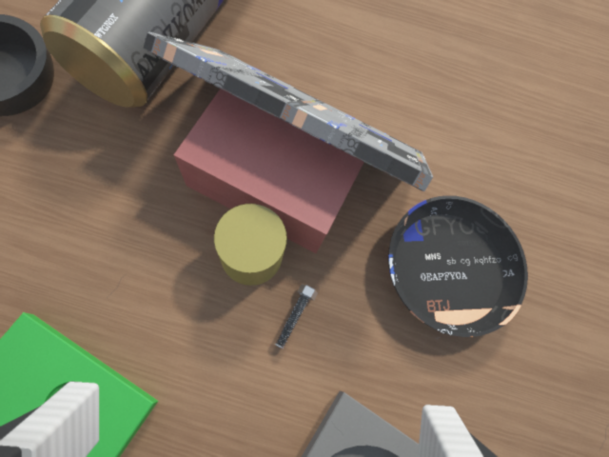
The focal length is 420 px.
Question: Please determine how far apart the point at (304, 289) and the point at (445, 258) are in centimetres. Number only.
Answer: 7.5

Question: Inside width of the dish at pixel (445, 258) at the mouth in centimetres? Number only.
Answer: 6.6

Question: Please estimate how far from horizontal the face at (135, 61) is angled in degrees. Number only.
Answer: 60

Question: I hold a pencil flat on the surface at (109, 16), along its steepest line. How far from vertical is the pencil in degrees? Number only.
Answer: 69

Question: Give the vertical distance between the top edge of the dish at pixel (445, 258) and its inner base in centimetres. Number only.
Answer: 1.1

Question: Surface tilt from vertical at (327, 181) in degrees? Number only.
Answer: 90

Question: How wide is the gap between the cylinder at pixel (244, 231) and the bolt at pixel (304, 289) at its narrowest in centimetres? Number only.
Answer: 1.3

